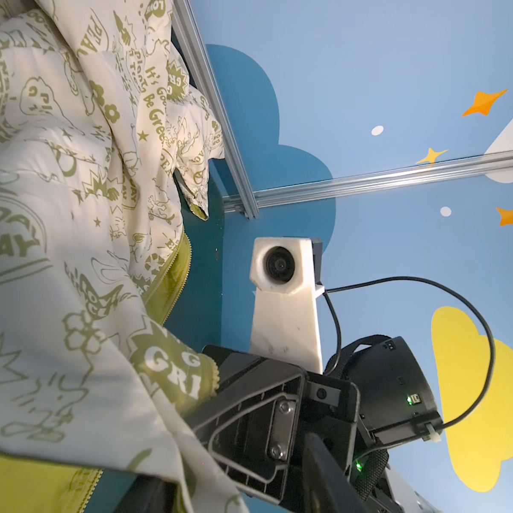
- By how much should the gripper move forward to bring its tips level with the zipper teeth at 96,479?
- Estimated 0.107 m.
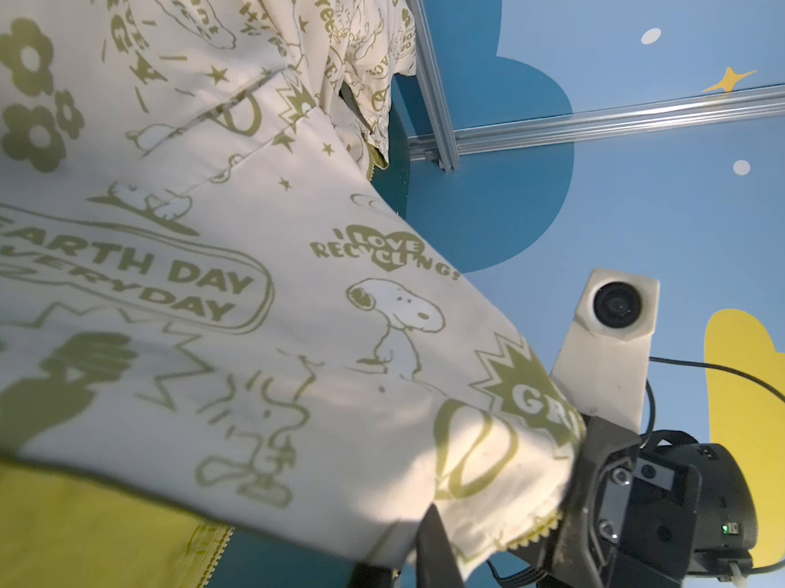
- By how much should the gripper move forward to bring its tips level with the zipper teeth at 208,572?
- Estimated 0.082 m.
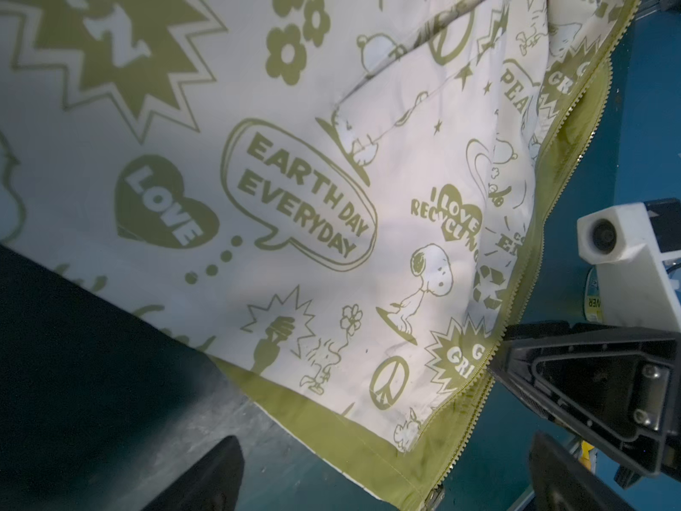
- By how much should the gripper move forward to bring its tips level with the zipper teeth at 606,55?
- Estimated 0.194 m.
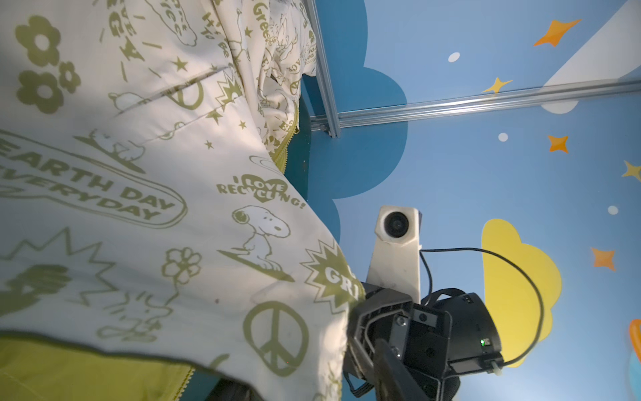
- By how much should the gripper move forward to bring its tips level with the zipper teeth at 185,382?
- Estimated 0.067 m.
